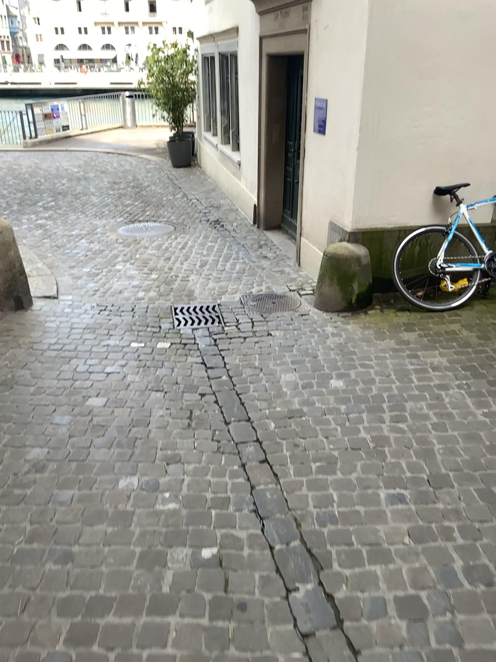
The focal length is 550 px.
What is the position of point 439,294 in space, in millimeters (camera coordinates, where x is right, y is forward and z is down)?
(1529, 4379, -230)

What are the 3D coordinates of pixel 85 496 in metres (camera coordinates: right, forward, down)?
(-0.67, 2.27, 0.71)

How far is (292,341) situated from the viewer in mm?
3826

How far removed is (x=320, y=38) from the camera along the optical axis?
14.6 feet

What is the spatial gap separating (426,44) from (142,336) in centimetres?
288

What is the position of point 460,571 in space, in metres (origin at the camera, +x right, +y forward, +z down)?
(0.72, 1.87, 0.84)

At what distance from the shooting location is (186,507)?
87.8 inches

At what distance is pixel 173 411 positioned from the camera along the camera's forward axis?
2963 millimetres

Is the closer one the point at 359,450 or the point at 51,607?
the point at 51,607

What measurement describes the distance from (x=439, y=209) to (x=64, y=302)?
123 inches

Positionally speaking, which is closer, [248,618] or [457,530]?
[248,618]

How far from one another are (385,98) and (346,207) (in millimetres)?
838

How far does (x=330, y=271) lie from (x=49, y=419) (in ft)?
7.84

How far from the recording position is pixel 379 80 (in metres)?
3.93

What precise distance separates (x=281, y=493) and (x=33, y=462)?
1122 millimetres

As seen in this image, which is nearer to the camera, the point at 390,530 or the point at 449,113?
the point at 390,530

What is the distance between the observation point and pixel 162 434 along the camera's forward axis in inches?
108

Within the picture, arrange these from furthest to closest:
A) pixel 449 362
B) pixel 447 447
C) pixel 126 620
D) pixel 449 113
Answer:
pixel 449 113, pixel 449 362, pixel 447 447, pixel 126 620

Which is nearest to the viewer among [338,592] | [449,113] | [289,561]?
[338,592]

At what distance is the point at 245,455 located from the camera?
2590mm

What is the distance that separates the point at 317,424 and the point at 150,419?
0.87 m

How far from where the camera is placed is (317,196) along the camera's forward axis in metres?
4.91

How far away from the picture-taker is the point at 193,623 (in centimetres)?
170
